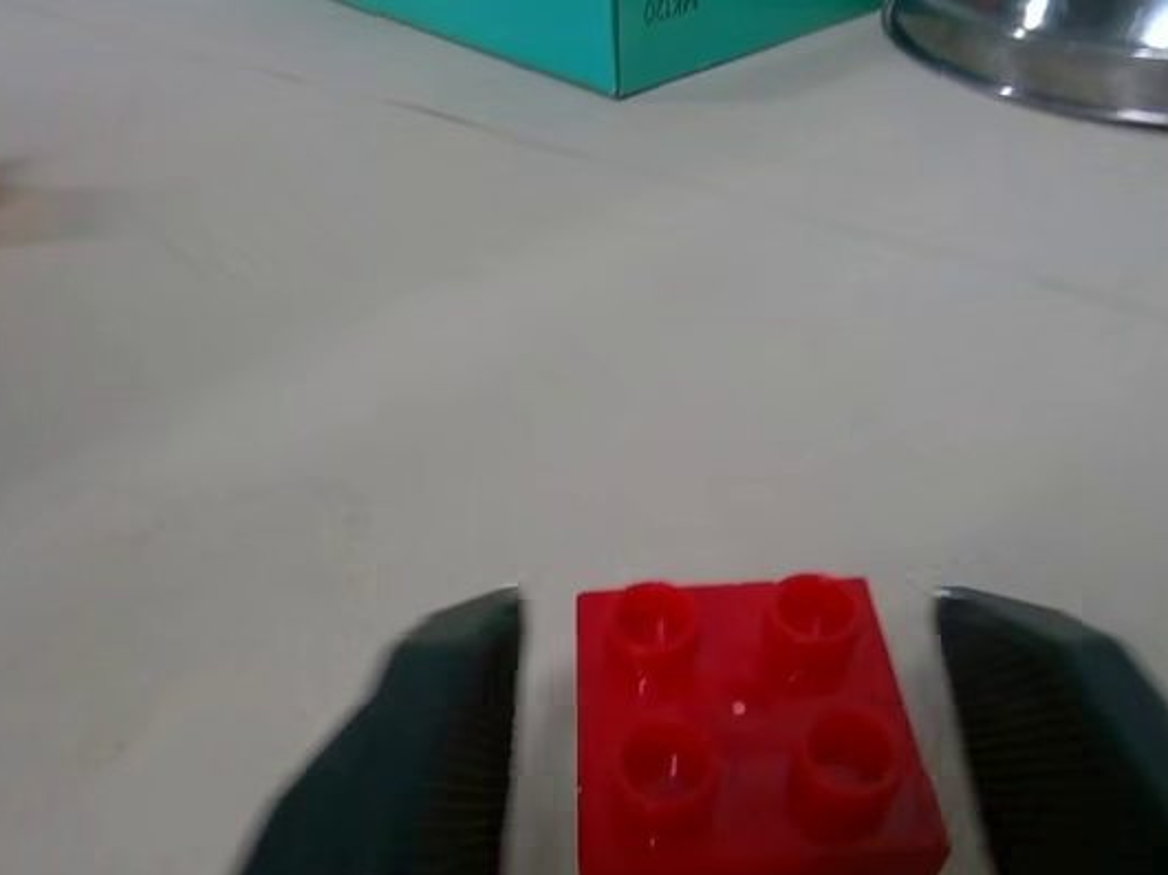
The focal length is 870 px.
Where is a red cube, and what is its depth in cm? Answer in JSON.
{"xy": [748, 772], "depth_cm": 8.2}
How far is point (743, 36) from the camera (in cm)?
31.5
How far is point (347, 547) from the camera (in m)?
0.14
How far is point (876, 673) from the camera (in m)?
0.09
